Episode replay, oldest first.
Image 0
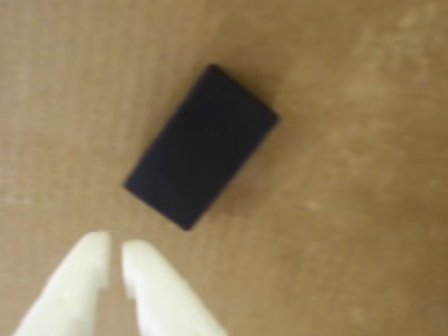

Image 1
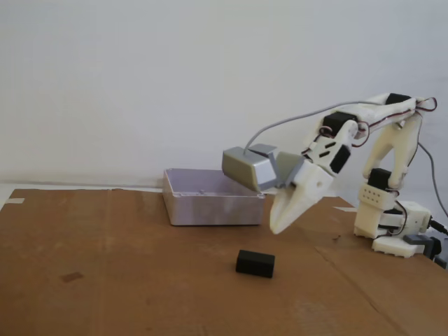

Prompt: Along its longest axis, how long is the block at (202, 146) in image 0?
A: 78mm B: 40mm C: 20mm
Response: B

